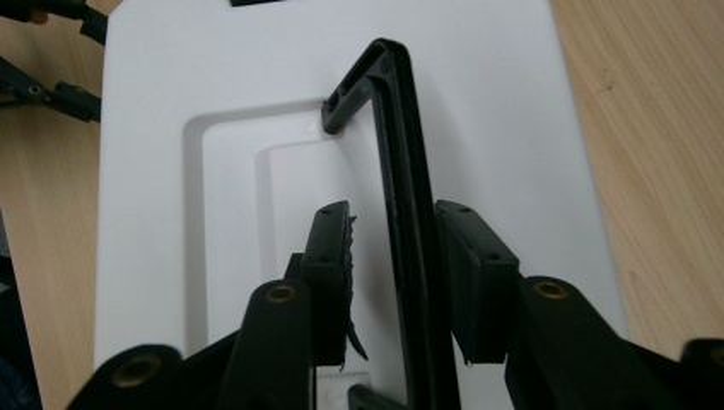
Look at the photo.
**How far does the spot at pixel (721, 161) lie from the point of view of this shot?**
In camera coordinates, the spot at pixel (721, 161) has a depth of 0.258 m.

**Which of the spot at pixel (308, 187) and the spot at pixel (687, 76) is at the greater distance from the camera?**
For the spot at pixel (308, 187) versus the spot at pixel (687, 76), the deeper object is the spot at pixel (687, 76).

**How far from the camera would you say the spot at pixel (28, 210) is?**
The distance from the camera to the spot at pixel (28, 210) is 0.291 m.

**How far away does the spot at pixel (79, 356) sit from the point where this was shot?**
From the lens, the spot at pixel (79, 356) is about 0.266 m away.

**Estimate the distance from the camera to the spot at pixel (173, 221).**
Measured from the camera, the spot at pixel (173, 221) is 0.165 m away.

**Is the spot at pixel (256, 233) out past 0.39 m from the camera? Yes or no?**
no

